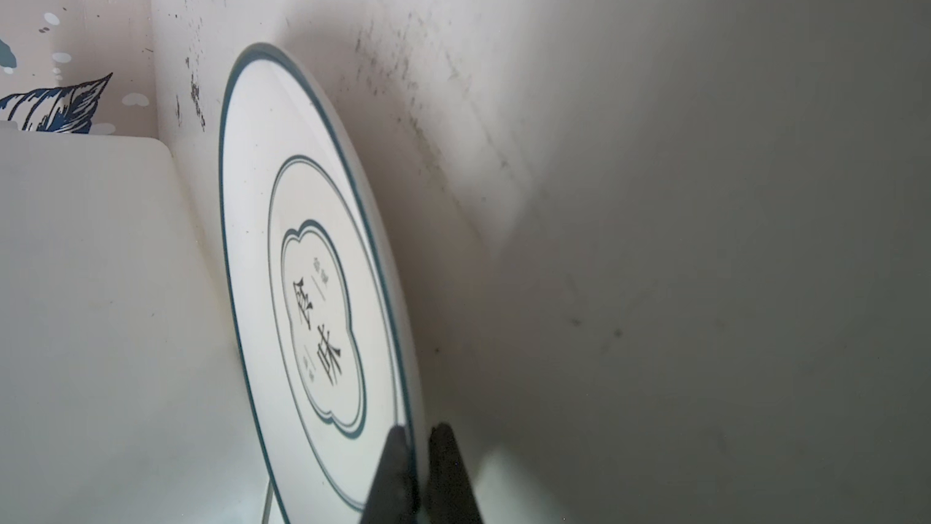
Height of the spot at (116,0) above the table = 1.2 inches
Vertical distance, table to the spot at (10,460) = 4.5 inches
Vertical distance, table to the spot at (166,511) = 2.3 inches
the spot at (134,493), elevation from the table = 2.8 inches
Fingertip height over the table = 0.6 inches
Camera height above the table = 2.5 inches
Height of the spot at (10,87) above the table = 5.1 inches
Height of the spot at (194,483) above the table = 1.8 inches
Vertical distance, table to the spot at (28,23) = 4.1 inches
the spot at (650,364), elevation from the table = 0.0 inches
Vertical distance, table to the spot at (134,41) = 0.7 inches
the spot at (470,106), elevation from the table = 0.0 inches
